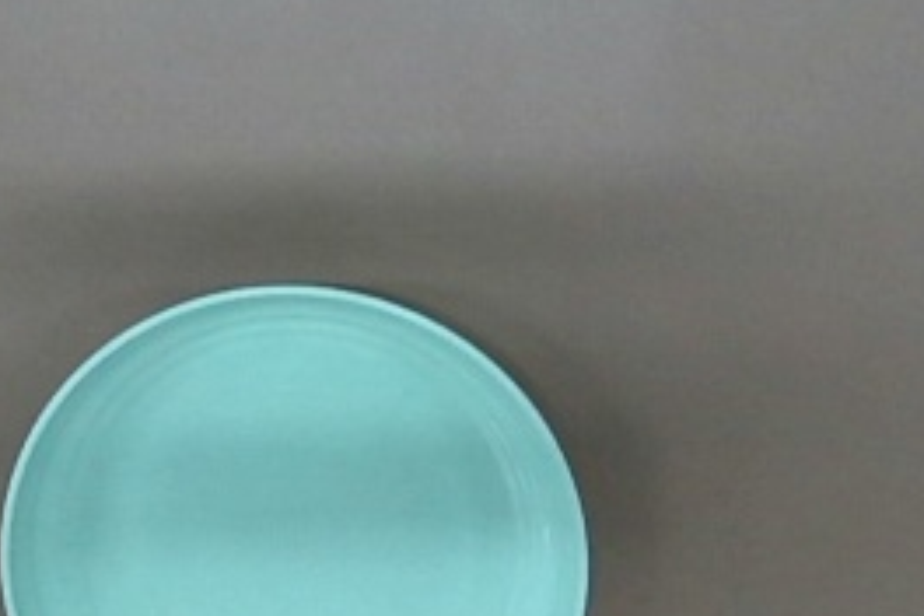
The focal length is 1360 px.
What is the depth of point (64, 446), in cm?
45.7
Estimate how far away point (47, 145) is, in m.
0.452
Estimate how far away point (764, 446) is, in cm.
46.8
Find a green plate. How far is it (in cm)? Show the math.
Pixel: (295, 533)
Endpoints: (1, 561), (586, 561)
Size in the image = 586 - 1 = 585 px
Actual size ≈ 19.6 cm
Distance = focal length * actual size / size in the image = 1360 * 19.6 / 585 = 45.6 cm
